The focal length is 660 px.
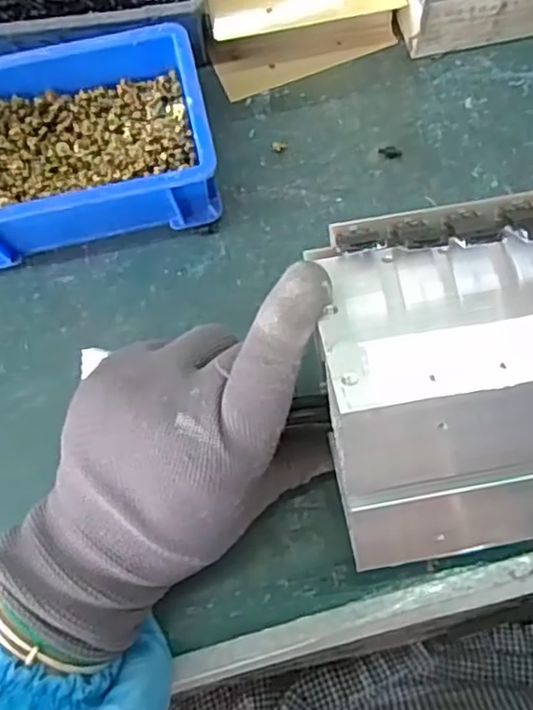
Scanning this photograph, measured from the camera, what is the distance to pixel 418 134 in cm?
37.3

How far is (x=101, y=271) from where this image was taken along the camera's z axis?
0.362 m

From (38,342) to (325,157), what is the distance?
190 mm

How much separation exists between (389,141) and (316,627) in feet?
0.849

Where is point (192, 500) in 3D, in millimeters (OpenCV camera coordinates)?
(-26, 51, 242)

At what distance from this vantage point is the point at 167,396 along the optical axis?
0.813 feet

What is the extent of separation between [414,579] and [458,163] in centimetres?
22.3

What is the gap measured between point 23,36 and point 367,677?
0.468m

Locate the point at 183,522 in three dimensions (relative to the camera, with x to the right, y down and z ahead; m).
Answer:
(-0.030, 0.060, 0.247)

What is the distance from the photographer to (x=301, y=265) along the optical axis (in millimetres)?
237

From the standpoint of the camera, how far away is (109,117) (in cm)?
36.0

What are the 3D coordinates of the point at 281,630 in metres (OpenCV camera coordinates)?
(0.007, 0.122, 0.308)

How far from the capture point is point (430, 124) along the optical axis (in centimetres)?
37.4

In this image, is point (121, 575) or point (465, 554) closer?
point (121, 575)

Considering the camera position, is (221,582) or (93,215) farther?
(93,215)

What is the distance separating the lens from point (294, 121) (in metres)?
0.383

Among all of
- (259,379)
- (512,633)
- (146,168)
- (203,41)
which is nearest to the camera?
(259,379)

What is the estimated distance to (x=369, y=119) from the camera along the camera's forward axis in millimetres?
378

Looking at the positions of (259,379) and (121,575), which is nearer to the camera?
(259,379)

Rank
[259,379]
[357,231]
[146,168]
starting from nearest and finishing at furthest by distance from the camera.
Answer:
[259,379] → [357,231] → [146,168]

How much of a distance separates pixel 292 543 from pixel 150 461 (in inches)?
4.07

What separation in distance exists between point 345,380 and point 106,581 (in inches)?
4.94

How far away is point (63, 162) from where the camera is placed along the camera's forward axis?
0.355 metres
